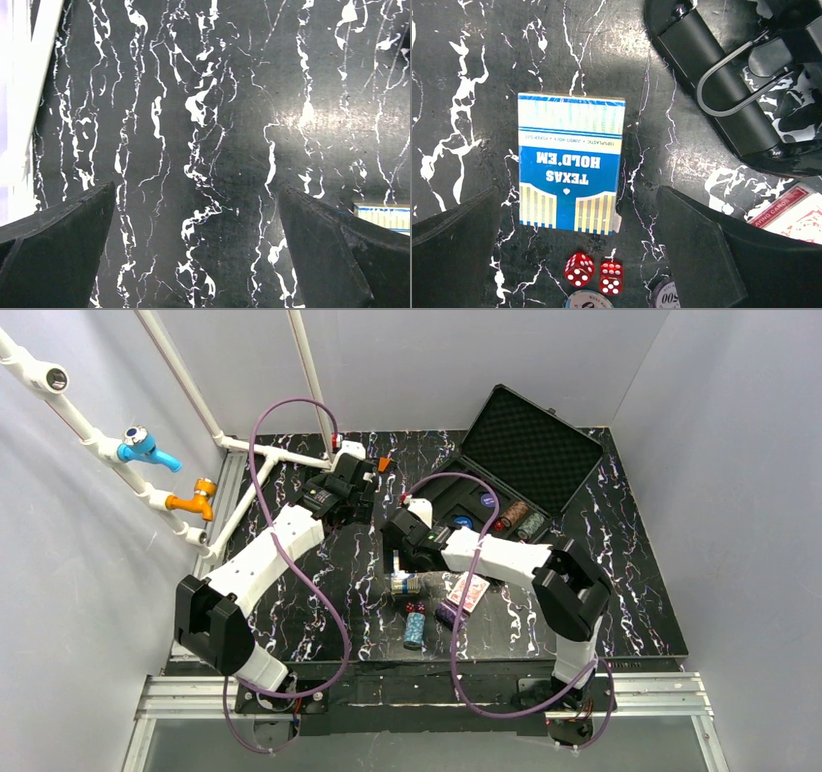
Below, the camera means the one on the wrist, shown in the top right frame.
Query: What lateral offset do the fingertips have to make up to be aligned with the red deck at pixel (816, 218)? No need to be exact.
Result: right by 15 cm
